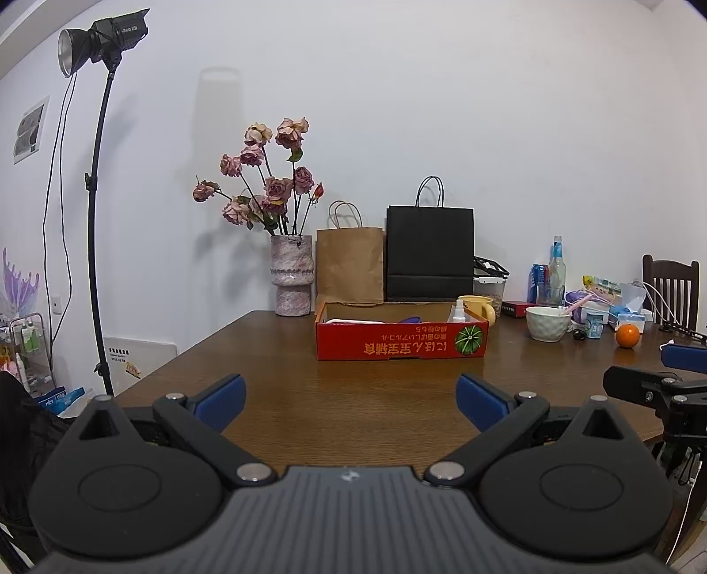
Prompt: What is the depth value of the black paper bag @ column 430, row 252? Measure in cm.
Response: 91.5 cm

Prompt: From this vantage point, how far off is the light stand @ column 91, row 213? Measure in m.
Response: 0.727 m

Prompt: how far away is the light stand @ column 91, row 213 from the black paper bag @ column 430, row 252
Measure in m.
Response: 1.013 m

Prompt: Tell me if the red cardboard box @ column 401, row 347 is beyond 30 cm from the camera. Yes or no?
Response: Yes

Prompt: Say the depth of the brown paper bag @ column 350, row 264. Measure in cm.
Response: 98.0 cm

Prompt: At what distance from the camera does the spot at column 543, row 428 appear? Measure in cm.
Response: 8.3 cm

